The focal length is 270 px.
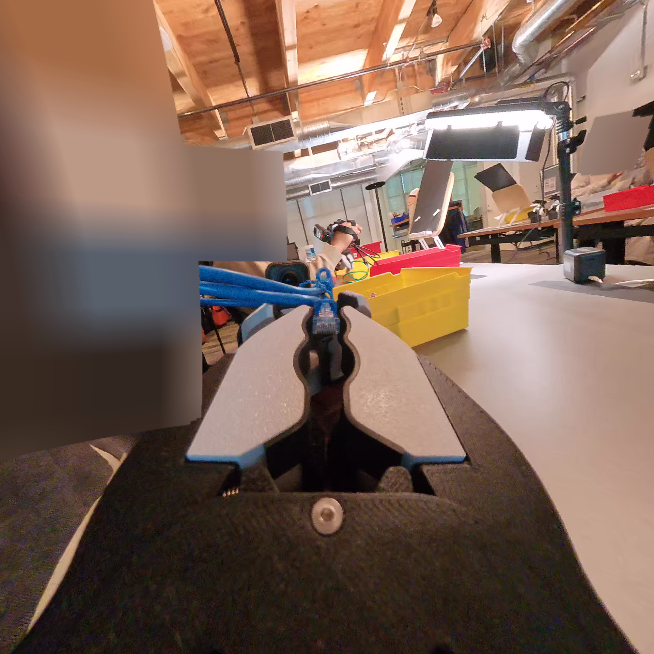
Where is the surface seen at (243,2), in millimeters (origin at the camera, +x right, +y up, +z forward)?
(-840, 3263, 2756)

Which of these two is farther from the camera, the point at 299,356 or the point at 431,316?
the point at 431,316

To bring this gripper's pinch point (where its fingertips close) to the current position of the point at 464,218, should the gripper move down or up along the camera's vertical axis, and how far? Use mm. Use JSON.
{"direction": "up", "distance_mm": 1695}

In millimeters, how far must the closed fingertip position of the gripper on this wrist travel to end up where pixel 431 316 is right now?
340

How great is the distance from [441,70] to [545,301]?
5662 mm

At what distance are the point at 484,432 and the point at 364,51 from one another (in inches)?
216.80

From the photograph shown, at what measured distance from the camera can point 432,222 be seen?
111.7 centimetres

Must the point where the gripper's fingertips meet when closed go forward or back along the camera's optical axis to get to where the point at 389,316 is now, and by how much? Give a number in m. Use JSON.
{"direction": "forward", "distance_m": 0.272}

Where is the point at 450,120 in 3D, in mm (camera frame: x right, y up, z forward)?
(324, 544, 721)

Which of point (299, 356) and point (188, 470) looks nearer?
point (188, 470)

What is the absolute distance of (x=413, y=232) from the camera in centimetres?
127.5

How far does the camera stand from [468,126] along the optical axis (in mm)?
703

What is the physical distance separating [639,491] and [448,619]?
23.0cm

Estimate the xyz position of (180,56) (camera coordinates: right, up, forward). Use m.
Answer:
(-1.535, 2.826, 2.865)

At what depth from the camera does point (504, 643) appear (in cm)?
3.7

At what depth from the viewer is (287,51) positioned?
3020 mm

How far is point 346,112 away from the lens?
415.9 cm

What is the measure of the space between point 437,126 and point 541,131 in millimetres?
245

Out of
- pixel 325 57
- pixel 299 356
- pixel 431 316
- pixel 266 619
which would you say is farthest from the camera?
pixel 325 57

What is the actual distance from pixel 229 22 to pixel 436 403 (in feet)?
14.725

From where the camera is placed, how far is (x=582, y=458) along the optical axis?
20.0 centimetres

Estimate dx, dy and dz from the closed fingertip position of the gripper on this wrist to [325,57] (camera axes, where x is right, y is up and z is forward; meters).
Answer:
(-0.026, 3.708, 3.633)

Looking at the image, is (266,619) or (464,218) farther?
(464,218)

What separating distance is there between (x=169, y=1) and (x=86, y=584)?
4251 millimetres

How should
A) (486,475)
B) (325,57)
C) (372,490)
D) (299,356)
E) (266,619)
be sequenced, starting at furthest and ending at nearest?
(325,57) > (372,490) > (299,356) > (486,475) > (266,619)

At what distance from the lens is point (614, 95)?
381.5 centimetres

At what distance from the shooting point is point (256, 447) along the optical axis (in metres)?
0.065
